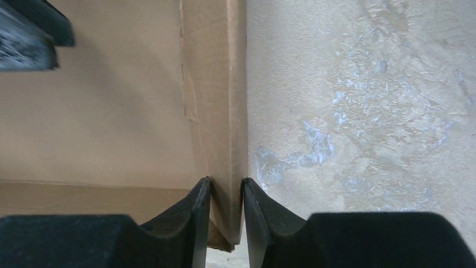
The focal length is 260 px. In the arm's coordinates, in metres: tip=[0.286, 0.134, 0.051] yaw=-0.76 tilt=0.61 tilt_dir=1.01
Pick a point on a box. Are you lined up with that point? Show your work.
Box: at (96, 146)
Spot straight below the gripper: (227, 175)
Gap right in the picture ≈ -0.109 m
Gap up in the picture ≈ 0.001 m
Picture right, in the arm's axes = (cos(yaw), sin(yaw)) = (cos(-0.76), sin(-0.76)) = (0.725, -0.689)
Picture up, in the arm's axes = (-sin(yaw), cos(yaw)) = (0.689, 0.725)
Move = gap right × picture right + gap up × picture up = -0.109 × (0.725, -0.689) + 0.001 × (0.689, 0.725) = (-0.078, 0.076) m
New position = tip + move = (0.286, 0.134) + (-0.078, 0.076) = (0.208, 0.210) m
Distance to move = √((-0.078)² + 0.076²) = 0.109 m
Lined up (within 0.02 m)? 0.109 ≥ 0.02, so no
